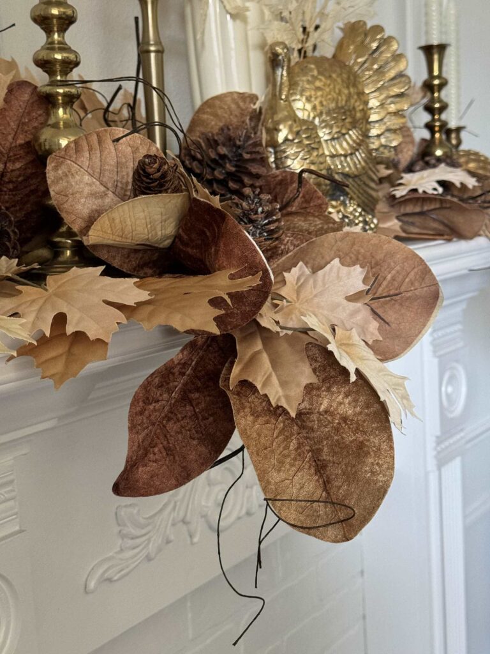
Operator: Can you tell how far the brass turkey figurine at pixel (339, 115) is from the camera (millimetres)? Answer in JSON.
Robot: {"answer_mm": 1098}
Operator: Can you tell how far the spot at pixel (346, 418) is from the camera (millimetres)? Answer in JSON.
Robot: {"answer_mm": 799}
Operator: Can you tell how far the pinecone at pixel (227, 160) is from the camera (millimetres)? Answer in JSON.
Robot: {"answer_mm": 883}
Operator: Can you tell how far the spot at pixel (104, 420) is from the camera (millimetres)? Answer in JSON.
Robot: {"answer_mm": 937}
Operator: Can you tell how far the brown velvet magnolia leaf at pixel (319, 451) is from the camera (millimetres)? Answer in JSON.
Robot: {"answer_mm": 793}
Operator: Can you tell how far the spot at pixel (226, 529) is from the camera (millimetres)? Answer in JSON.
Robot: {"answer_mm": 1113}
